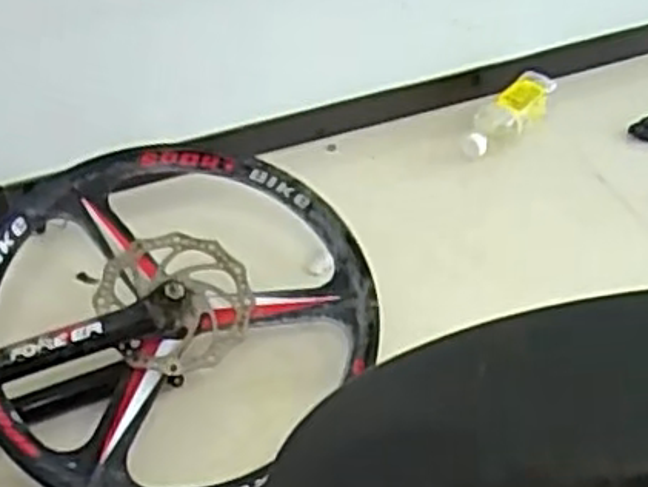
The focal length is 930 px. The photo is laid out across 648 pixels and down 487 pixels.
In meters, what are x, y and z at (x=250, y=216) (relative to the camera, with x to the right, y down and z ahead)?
(-0.091, -0.032, 1.162)

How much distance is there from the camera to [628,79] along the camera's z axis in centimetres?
138.3

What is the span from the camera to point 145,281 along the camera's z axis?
980 mm

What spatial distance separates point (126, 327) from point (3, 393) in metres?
0.140

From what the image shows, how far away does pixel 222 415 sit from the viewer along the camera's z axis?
108.4 cm

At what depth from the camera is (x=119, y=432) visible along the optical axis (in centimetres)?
87.1

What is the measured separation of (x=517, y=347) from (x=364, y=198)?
3.692ft

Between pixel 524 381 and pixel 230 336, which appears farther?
pixel 230 336

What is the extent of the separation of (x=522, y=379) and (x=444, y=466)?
0.023 m

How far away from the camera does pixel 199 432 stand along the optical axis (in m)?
1.082

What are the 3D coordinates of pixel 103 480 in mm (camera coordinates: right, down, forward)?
(-202, 218, 849)

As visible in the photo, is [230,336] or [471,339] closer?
[471,339]

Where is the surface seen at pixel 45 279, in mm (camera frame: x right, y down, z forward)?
(-324, 44, 1093)

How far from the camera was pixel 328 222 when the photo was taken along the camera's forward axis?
1.028m

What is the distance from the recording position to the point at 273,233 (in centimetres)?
115.3

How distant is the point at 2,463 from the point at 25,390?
0.074 meters

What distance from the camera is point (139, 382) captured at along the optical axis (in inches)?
34.86

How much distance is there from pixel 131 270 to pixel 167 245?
45 mm

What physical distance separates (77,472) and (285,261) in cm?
40.0

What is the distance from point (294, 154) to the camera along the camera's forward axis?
1258 mm
